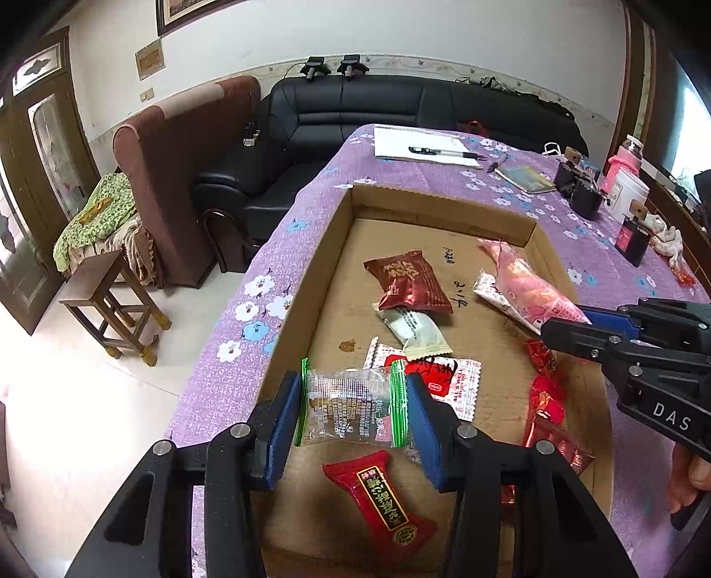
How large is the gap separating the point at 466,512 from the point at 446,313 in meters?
0.164

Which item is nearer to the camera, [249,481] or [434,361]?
[249,481]

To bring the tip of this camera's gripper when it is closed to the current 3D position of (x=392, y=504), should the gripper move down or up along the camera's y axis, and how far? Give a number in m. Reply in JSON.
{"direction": "down", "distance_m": 0.059}

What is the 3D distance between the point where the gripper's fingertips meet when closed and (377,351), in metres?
0.045

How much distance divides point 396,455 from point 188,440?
0.423 feet

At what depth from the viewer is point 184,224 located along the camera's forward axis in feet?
3.391

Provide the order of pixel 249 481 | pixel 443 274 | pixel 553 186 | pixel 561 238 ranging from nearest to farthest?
pixel 249 481 → pixel 443 274 → pixel 561 238 → pixel 553 186

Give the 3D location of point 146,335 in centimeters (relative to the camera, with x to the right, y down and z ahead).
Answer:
(-102.9, 14.2, 108.2)

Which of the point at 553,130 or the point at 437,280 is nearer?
the point at 437,280

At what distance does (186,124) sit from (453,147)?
107.5 cm

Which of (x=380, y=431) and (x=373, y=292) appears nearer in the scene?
(x=380, y=431)

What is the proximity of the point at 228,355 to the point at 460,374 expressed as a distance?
0.154m

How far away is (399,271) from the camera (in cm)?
18.9

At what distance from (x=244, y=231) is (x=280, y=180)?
29.4cm

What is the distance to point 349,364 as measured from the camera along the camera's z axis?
6.86 inches

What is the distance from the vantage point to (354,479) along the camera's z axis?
0.375 ft

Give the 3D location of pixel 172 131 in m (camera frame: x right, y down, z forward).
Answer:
(-0.722, -0.706, 0.753)

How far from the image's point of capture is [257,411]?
0.288ft

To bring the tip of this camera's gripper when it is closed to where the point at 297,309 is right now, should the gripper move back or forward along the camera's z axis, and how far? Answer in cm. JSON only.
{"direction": "forward", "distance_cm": 3.6}

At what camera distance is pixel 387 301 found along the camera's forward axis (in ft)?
0.581

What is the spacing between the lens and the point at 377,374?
12.3 cm

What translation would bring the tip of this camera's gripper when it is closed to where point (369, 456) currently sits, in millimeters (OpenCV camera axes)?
(10, 44, -2)

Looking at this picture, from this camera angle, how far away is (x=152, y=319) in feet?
3.738

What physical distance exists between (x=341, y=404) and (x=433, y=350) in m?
0.078

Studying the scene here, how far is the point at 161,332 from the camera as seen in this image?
1112 millimetres

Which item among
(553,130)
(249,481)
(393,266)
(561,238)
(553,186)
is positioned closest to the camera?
(249,481)

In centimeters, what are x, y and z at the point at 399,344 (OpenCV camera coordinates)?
(3.2, 2.5, 18.2)
